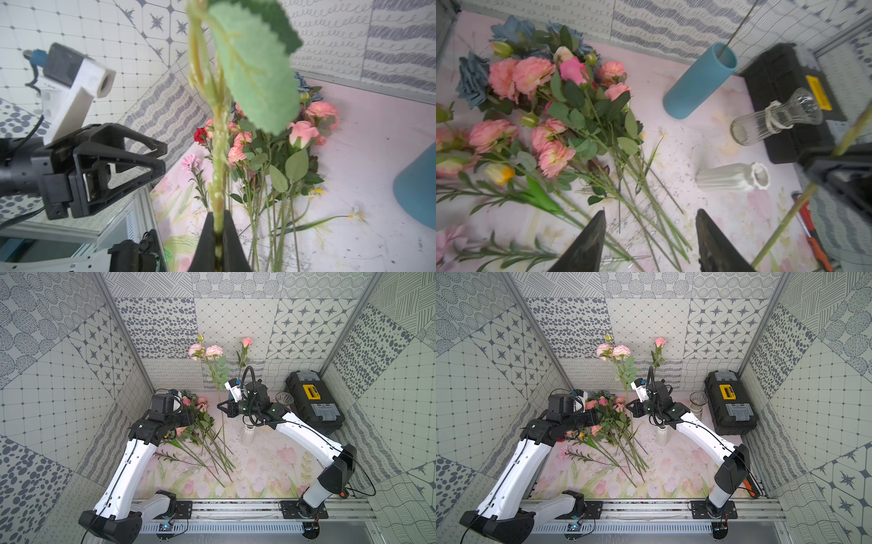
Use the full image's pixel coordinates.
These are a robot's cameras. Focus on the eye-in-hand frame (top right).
Operator: Which is the more faraway one, pixel (x=528, y=83) or pixel (x=525, y=218)?
Robot: Pixel (x=525, y=218).
Operator: If you measured straight from the white ribbed vase located at (x=733, y=176) to pixel (x=525, y=218) with a ruler, what would you get? Answer in centimetres.
Robot: Around 43.0 cm, point to point.
Operator: camera to the white ribbed vase located at (x=733, y=176) distance pls
Answer in centimetres.
Robot: Estimated at 33.2 cm.
Operator: Pixel (x=498, y=20) — depth? Answer in centimetres.
Robot: Looks like 39.4 cm.
Operator: Note to self: check how much farther pixel (x=686, y=184) is from the camera than the blue cylinder vase located at (x=700, y=80). Answer in centimetres.
Robot: The gap is 8.9 cm.
Operator: How far does the camera sit from pixel (x=612, y=82)? Answer in centimetres.
Robot: 38.7 cm from the camera.
Operator: Find the depth of pixel (x=482, y=46). Answer in centimetres.
Robot: Estimated at 35.7 cm.
